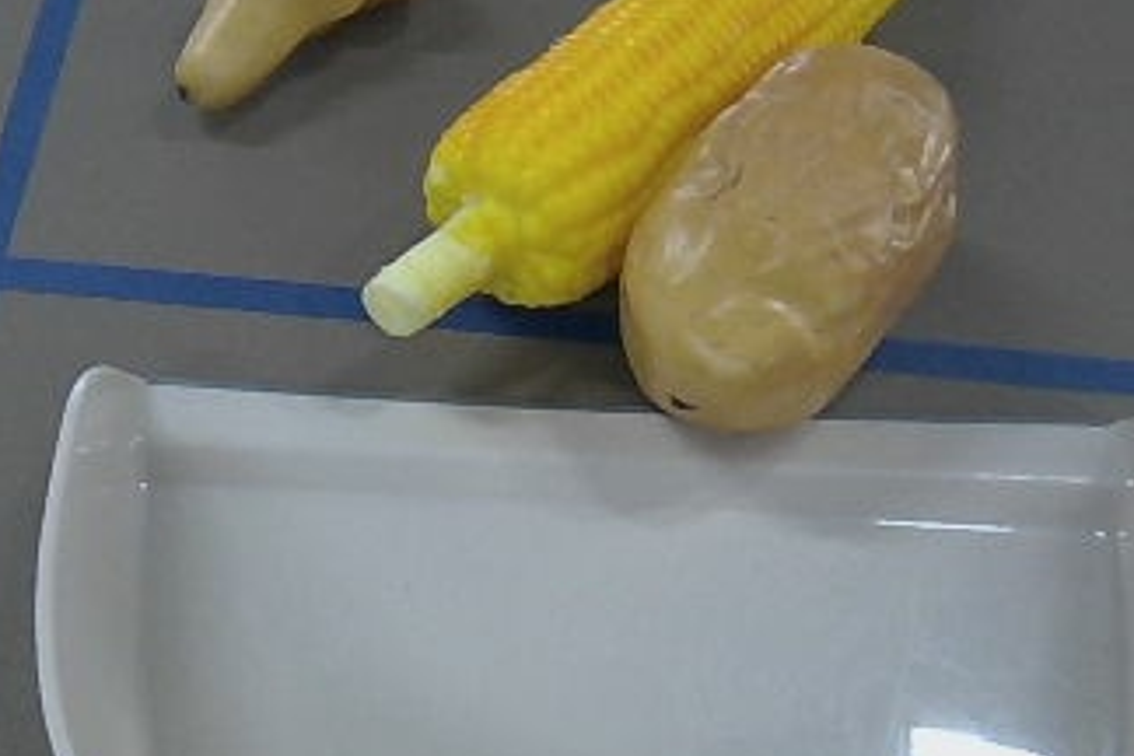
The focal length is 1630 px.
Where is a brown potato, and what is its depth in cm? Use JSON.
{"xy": [796, 229], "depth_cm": 31.9}
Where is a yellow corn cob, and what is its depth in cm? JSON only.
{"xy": [540, 180], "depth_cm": 33.8}
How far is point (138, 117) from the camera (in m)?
0.408
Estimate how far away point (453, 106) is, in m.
0.409
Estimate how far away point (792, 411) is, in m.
0.334
